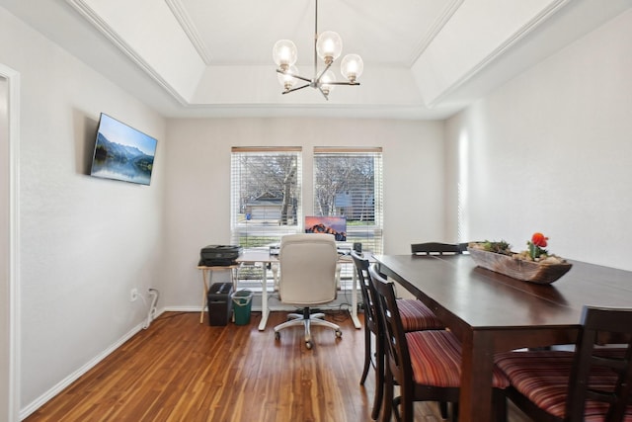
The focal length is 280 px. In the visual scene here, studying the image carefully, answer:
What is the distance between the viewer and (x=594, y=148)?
1.79 meters

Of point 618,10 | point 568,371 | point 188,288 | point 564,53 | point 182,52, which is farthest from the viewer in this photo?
point 188,288

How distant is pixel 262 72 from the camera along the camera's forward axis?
3.00m

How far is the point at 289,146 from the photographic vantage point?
3543mm

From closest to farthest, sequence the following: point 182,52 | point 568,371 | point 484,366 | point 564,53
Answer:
point 484,366 < point 568,371 < point 564,53 < point 182,52

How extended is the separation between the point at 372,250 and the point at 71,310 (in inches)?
119

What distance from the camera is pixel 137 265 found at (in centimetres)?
295

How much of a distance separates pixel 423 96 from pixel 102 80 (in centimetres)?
306

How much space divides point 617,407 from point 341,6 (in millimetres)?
2659

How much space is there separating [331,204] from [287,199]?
56 centimetres

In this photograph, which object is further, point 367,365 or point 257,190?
point 257,190

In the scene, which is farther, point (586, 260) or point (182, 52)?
point (182, 52)

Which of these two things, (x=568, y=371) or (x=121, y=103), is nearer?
(x=568, y=371)

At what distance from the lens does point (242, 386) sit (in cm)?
202

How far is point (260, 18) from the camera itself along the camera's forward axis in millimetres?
2287

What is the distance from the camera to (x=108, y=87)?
2467 millimetres

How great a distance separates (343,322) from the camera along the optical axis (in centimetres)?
318

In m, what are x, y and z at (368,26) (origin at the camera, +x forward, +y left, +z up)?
(2.39, -0.45, 1.58)

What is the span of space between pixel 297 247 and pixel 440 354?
1.53 meters

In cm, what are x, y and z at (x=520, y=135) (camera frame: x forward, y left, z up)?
(237, -173, 64)

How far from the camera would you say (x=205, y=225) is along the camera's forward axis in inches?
139

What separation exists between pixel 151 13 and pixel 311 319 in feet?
9.59

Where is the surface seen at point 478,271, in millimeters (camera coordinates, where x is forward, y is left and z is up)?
(1648, -956, -354)
